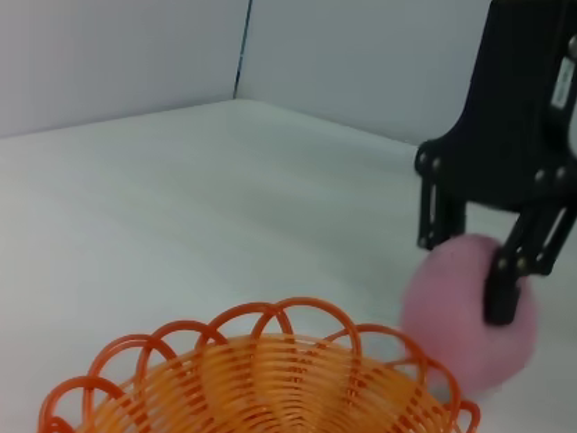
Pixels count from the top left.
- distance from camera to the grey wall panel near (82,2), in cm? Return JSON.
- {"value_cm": 65.0}
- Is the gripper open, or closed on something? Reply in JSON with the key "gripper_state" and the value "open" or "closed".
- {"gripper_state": "closed"}
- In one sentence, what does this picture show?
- A black gripper has a rounded pink object between its fingers, beside an orange woven basket with a looped rim on a white surface.
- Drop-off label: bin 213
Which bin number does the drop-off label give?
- Bin 213
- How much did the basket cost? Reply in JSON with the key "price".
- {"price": "can't tell from the photo"}
